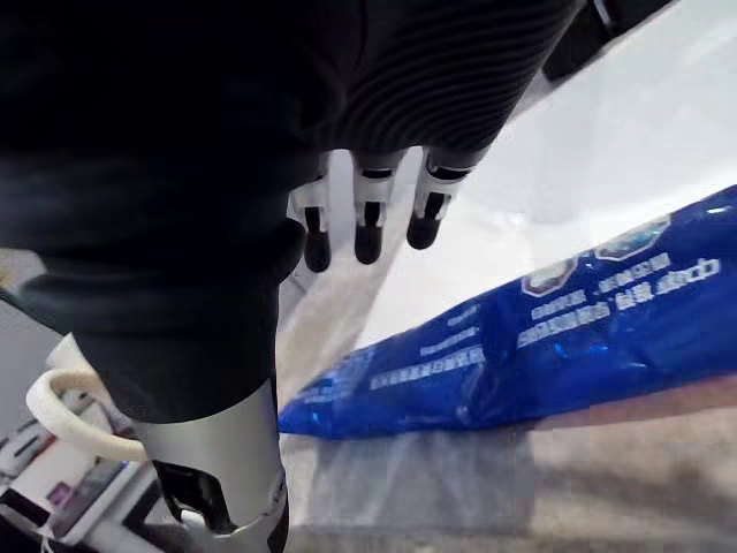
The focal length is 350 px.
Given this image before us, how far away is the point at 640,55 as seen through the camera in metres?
0.278

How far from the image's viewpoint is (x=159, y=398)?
2.38 inches

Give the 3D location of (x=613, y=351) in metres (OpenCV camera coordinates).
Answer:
(0.054, 0.014, 0.074)

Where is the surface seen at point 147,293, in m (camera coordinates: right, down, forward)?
(-0.031, 0.001, 0.051)

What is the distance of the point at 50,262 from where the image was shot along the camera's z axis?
0.153 ft

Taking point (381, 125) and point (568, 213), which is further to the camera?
point (568, 213)

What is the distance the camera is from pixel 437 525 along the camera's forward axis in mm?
84

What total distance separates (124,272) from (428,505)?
8.6 centimetres

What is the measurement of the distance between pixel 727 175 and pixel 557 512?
32.7 centimetres

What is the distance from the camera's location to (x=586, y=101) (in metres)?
0.309

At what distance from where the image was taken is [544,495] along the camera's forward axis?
0.231 feet

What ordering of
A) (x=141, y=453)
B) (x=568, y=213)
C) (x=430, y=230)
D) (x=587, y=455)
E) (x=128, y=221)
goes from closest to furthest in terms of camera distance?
(x=128, y=221) → (x=587, y=455) → (x=430, y=230) → (x=141, y=453) → (x=568, y=213)

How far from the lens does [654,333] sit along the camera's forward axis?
7.0 centimetres

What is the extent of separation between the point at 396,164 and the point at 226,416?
81mm

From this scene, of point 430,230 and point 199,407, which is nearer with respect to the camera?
point 199,407

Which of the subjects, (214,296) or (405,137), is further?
(405,137)

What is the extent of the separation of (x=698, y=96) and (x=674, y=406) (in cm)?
33.9

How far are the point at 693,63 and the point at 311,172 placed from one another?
369mm

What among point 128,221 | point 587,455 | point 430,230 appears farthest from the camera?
point 430,230

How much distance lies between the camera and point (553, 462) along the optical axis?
0.073 m

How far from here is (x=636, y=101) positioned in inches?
11.46

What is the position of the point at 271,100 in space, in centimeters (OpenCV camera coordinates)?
(-1.2, -2.6, 4.8)
